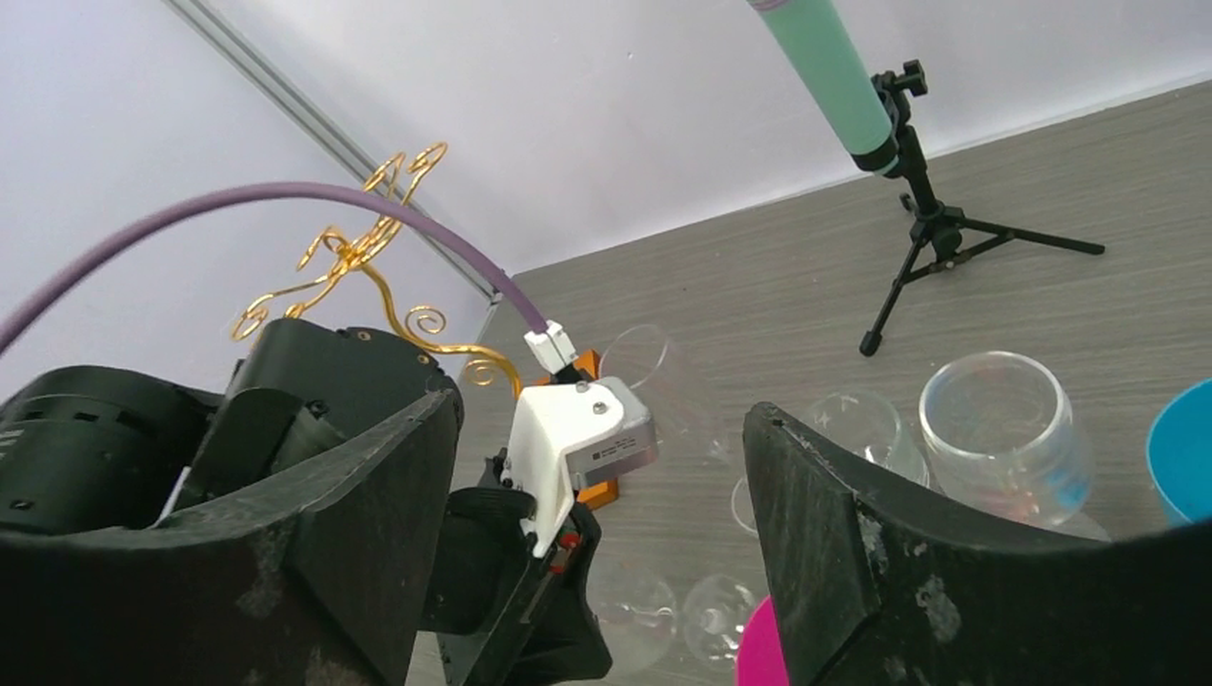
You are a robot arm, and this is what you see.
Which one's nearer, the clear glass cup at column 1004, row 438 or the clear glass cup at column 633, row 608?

The clear glass cup at column 1004, row 438.

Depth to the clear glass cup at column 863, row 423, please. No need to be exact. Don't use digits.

Thirty-nine centimetres.

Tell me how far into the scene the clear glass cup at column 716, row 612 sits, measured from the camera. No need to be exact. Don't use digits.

Forty-nine centimetres.

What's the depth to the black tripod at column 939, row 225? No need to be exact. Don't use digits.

Fifty centimetres.

